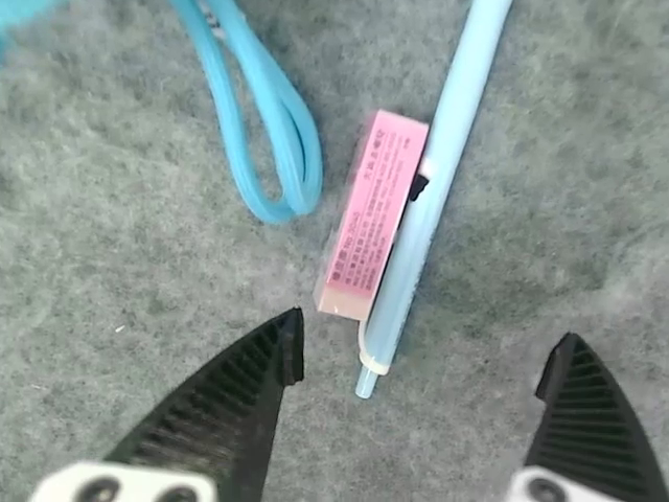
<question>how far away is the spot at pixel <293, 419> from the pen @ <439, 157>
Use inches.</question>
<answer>3.9</answer>
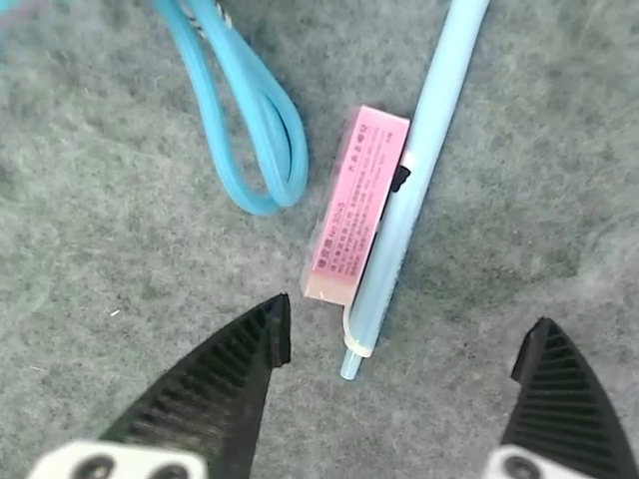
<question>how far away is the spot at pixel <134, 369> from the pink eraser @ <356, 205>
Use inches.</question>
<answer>3.7</answer>
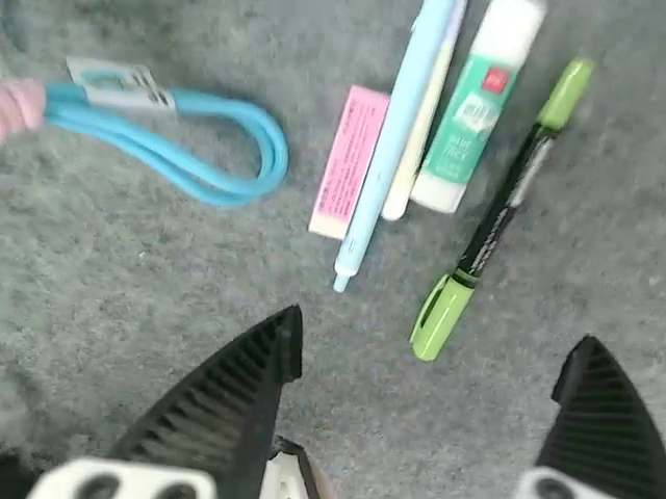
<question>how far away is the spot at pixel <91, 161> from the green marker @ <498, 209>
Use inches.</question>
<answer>6.8</answer>
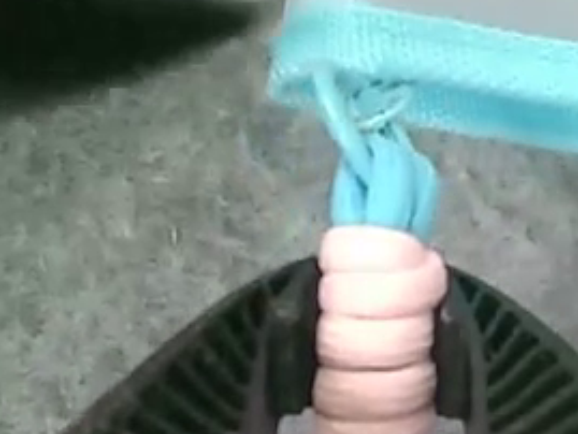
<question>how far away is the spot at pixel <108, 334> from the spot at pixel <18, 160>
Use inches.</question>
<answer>1.8</answer>
